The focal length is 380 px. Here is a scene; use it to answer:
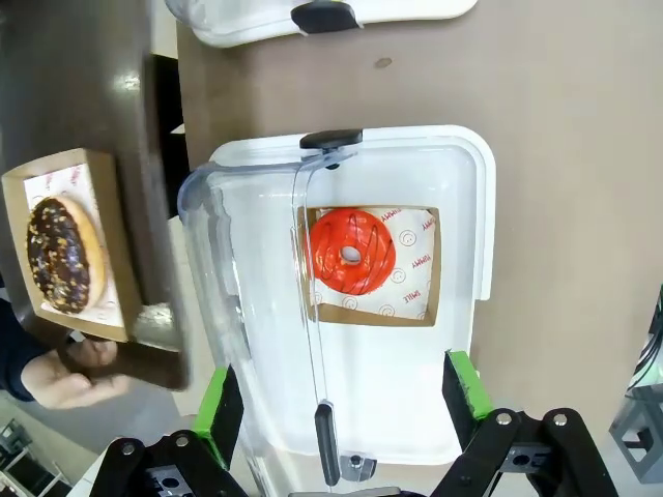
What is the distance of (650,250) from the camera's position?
330 mm

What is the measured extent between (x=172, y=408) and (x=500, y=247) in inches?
88.14

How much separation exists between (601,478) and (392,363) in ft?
1.320

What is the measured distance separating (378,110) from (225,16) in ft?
0.671

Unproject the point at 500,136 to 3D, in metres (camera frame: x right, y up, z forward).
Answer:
(0.171, 0.118, 0.339)

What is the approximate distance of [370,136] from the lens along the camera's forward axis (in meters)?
0.344

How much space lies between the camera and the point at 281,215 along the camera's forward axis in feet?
1.352

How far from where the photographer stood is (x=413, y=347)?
43.8cm

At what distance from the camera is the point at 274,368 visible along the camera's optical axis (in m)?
0.499

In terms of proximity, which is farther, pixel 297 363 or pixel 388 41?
pixel 297 363

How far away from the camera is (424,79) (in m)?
0.337

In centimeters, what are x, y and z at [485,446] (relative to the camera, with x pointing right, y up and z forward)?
(3.9, -4.9, 8.0)

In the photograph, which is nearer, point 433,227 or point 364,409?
point 433,227

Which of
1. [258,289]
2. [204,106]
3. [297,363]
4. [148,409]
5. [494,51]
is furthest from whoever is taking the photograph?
[148,409]

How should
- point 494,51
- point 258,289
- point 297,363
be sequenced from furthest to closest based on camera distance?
1. point 297,363
2. point 258,289
3. point 494,51

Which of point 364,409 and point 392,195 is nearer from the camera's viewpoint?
point 392,195

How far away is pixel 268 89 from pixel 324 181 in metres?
0.120

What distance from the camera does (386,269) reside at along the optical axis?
1.256 feet

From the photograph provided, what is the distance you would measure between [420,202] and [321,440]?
0.799ft

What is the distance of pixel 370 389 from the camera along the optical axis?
47.5 centimetres

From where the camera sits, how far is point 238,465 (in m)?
0.644

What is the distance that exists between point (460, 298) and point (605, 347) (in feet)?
0.740

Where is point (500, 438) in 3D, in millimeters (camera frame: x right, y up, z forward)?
(44, -48, 82)
